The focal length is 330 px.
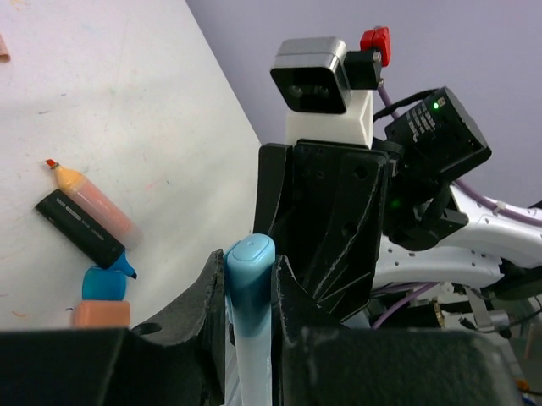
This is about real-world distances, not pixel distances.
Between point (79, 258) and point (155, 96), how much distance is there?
9.46 inches

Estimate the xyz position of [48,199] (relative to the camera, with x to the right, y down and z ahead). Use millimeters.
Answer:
(-175, -5, 251)

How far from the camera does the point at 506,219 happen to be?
34.8 cm

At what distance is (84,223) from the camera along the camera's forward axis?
0.877 feet

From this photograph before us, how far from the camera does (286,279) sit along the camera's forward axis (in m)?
0.110

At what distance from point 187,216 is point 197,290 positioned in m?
0.314

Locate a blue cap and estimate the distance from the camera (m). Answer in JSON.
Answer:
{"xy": [104, 283], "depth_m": 0.269}

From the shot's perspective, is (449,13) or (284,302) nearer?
(284,302)

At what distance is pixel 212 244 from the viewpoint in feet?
1.389

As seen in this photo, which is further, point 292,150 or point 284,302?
point 292,150

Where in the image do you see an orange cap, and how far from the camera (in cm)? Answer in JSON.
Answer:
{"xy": [100, 314], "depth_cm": 25.0}

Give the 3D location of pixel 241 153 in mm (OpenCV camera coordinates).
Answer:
(-60, -91, 579)

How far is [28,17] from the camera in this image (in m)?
0.300

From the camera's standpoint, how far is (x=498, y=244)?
357 millimetres

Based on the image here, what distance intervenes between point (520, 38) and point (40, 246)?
699 mm

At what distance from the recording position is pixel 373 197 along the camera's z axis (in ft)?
0.605

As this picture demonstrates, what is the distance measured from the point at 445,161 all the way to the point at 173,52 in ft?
1.389

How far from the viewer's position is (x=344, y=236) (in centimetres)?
18.3

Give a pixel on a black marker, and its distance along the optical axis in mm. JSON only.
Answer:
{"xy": [77, 231], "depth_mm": 262}

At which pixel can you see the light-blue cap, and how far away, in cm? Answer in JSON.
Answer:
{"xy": [250, 271], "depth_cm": 12.8}
